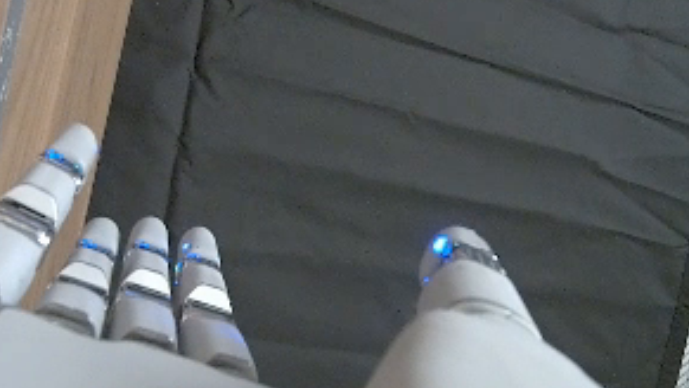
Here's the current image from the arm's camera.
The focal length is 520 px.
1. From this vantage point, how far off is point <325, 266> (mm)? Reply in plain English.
From the viewpoint of this photo, point <325, 266> is 667 mm away.
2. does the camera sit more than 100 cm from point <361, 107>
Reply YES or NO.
NO
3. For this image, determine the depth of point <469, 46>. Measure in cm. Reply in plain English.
In camera coordinates, point <469, 46> has a depth of 74.2 cm.
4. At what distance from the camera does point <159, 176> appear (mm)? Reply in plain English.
The range from the camera to point <159, 176> is 576 mm.
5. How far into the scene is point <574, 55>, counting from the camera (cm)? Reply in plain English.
From where the picture was taken, point <574, 55> is about 79.7 cm away.
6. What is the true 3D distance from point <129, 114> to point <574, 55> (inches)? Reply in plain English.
In the real scene, point <129, 114> and point <574, 55> are separated by 23.7 in, point to point.
